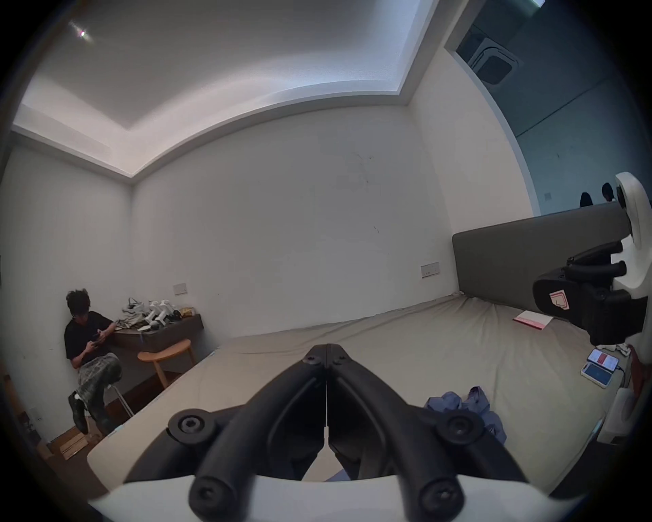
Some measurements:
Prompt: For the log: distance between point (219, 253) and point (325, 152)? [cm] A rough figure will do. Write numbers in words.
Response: One hundred twenty-two centimetres.

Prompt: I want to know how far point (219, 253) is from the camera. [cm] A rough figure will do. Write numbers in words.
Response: One hundred forty-five centimetres.

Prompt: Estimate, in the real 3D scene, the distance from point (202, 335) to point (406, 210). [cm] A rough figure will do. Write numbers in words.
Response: Two hundred nine centimetres.

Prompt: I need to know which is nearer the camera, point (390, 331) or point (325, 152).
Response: Point (390, 331).

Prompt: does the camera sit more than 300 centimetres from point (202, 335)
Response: No.

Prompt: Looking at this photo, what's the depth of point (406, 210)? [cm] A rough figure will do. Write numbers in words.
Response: One hundred forty-three centimetres.

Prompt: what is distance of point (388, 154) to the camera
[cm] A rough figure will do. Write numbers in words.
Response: One hundred forty-three centimetres.

